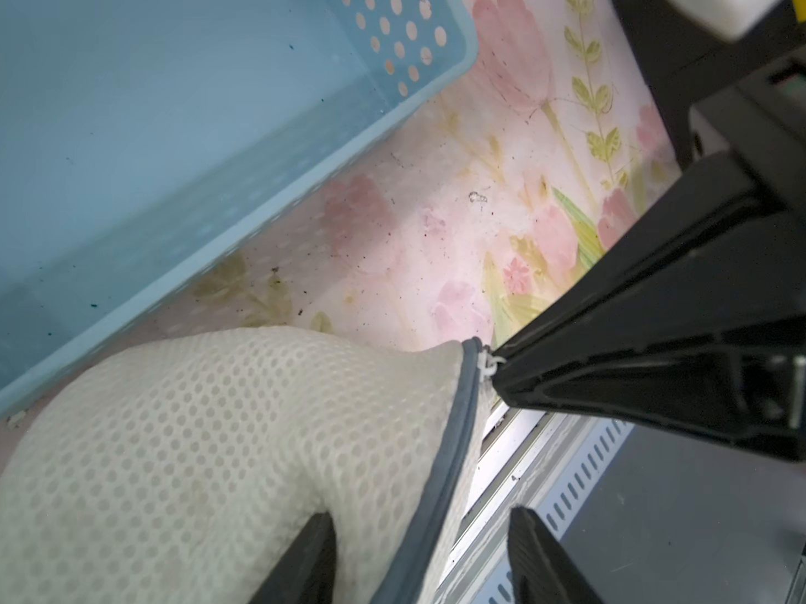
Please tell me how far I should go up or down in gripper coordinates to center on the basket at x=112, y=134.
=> 8.2 cm up
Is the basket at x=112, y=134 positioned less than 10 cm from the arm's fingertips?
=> no
